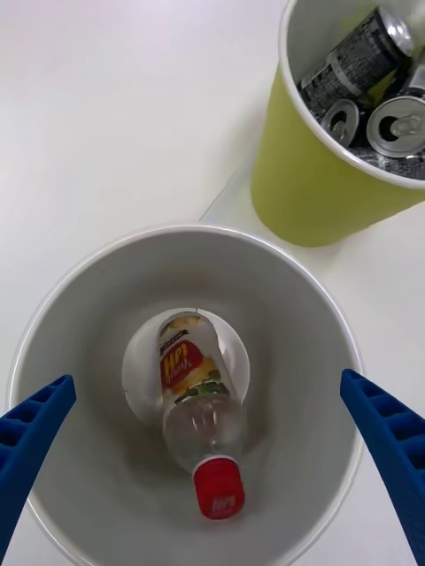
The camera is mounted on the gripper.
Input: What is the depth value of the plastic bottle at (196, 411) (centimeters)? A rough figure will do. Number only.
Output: 26
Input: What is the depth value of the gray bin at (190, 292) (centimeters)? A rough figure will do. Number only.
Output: 35
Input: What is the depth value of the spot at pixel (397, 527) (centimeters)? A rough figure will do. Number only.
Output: 41
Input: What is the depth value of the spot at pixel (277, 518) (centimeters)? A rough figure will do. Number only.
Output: 21
